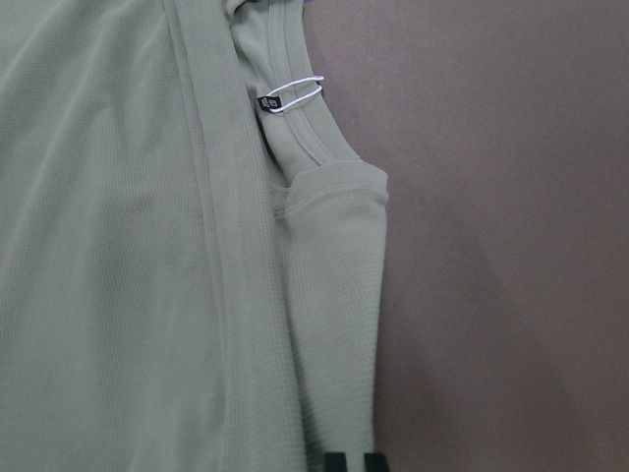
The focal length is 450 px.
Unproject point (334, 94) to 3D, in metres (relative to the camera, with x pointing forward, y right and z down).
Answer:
(0.306, 0.013, -0.094)

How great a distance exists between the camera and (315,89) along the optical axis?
296mm

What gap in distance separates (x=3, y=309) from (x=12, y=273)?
23mm

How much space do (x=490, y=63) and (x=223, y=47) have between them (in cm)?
18.3

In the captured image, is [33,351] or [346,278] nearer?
[346,278]

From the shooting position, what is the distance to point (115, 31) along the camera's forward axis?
0.338 meters

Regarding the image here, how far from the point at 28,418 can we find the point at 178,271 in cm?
11.9

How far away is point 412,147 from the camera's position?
11.37 inches

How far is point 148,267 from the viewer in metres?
0.282

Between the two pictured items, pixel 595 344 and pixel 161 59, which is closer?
pixel 595 344

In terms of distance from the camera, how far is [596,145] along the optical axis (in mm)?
277

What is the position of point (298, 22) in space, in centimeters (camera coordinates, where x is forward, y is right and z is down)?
(31.5, -1.2, -14.7)

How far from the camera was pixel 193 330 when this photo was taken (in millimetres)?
268

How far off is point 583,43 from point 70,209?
0.355 m

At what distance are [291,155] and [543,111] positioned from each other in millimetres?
162

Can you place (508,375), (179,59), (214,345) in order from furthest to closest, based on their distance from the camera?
(179,59)
(214,345)
(508,375)

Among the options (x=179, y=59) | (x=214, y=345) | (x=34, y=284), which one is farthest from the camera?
(x=179, y=59)

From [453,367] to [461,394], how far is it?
0.014 metres

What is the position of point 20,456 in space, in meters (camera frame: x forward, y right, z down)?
(0.257, -0.168, 0.126)

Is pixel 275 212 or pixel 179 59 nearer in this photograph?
pixel 275 212

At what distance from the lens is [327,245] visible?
0.777ft

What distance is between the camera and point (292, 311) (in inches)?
9.02

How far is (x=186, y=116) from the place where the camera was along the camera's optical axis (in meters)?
0.309
